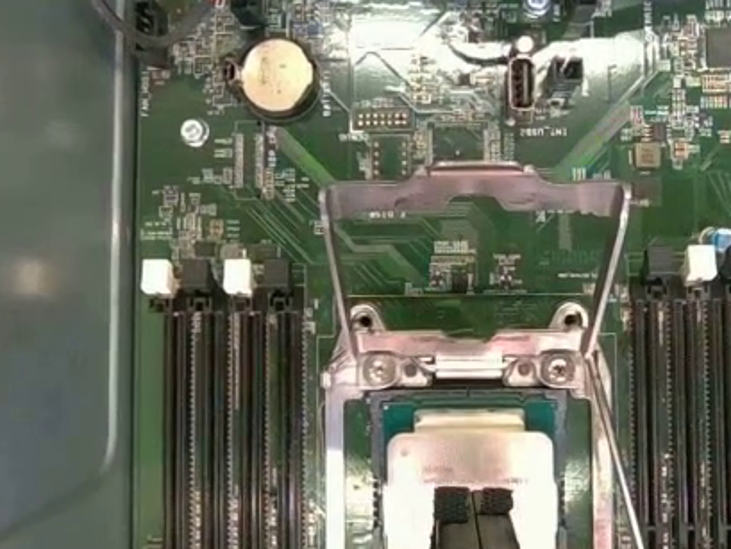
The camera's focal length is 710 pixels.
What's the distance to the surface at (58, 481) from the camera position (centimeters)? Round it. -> ~17 centimeters
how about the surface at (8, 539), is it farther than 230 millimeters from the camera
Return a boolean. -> false
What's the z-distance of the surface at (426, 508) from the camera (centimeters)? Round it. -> ~18 centimeters
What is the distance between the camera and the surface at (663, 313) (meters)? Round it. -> ~0.18 meters
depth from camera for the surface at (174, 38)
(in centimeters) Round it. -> ~18 centimeters
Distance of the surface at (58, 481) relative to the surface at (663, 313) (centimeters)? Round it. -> ~15 centimeters
